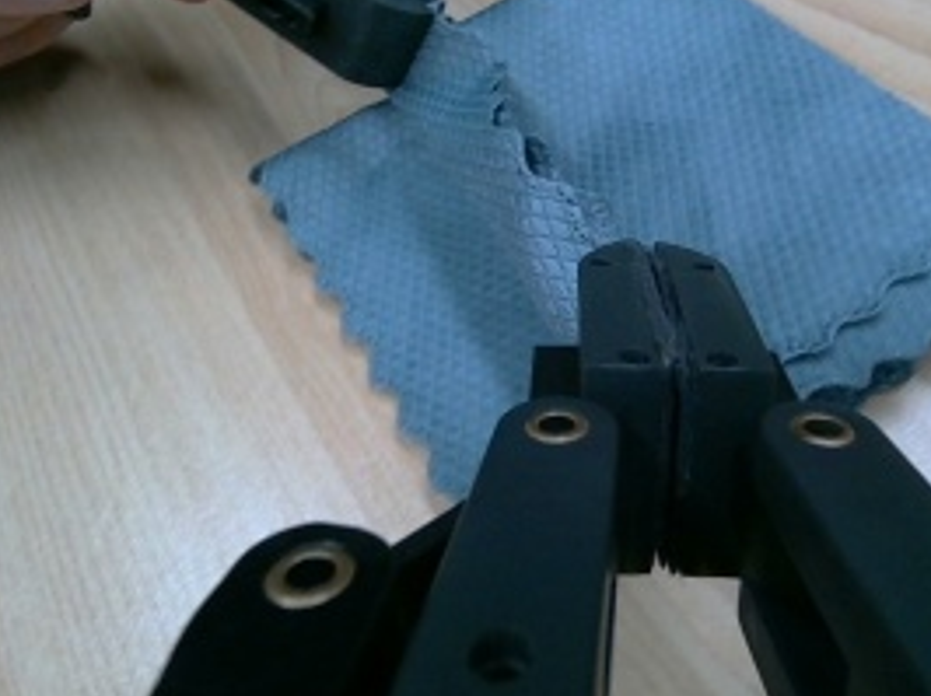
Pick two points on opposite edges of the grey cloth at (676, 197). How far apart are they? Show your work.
Actual size: about 12.1 cm
Endpoints: (373, 376), (870, 84)
Size in pixels = sqrt((870 - 373)^2 + (376 - 84)^2) = 576 px
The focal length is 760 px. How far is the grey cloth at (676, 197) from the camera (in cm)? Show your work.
Distance from the camera = focal length * actual size / size in pixels = 760 * 12.1 / 576 = 16.0 cm
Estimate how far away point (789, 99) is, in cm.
16.7
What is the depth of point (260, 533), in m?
0.134
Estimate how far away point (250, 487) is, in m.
0.139
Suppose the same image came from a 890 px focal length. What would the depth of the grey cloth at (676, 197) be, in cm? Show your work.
Distance from the camera = focal length * actual size / size in pixels = 890 * 12.1 / 576 = 18.7 cm
